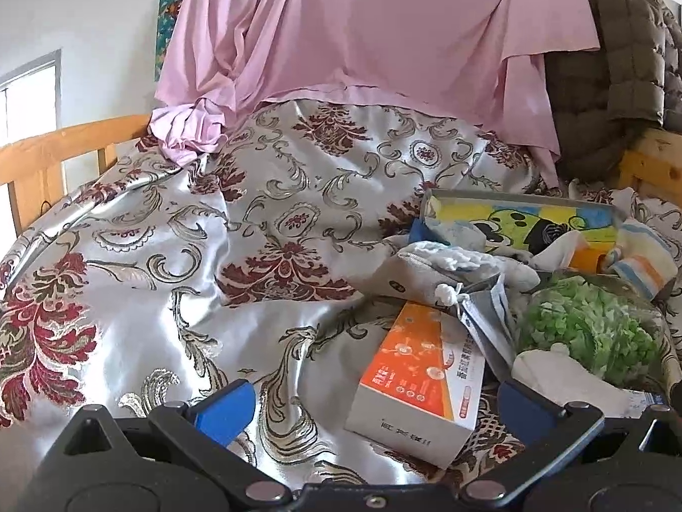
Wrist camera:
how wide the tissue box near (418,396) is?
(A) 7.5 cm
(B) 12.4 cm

A

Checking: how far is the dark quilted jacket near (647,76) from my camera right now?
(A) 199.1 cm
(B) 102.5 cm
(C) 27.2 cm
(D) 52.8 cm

D

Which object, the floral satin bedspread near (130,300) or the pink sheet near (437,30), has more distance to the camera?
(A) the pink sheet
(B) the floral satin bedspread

A

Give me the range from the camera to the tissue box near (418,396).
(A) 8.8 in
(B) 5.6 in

A

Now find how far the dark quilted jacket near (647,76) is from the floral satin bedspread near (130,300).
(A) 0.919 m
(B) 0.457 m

A

